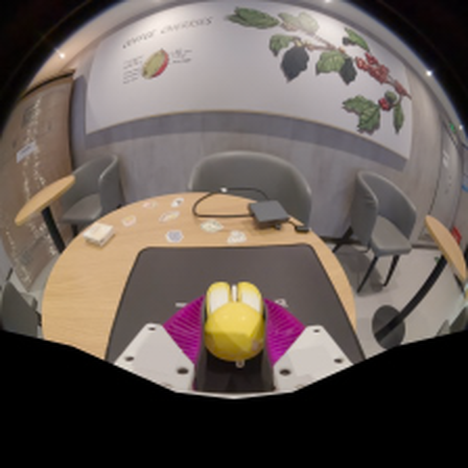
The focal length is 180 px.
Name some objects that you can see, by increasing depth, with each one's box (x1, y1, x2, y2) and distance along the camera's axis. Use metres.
1. round wooden table: [42, 192, 355, 359], 0.208 m
2. black desk mat: [107, 244, 366, 364], 0.240 m
3. small white box: [84, 224, 115, 247], 0.289 m
4. white sticker: [165, 230, 184, 242], 0.326 m
5. white sticker: [228, 230, 247, 244], 0.333 m
6. white sticker: [201, 219, 224, 232], 0.356 m
7. white sticker: [121, 215, 136, 228], 0.365 m
8. gray chair: [188, 150, 311, 226], 1.013 m
9. gray chair: [61, 155, 123, 228], 1.344 m

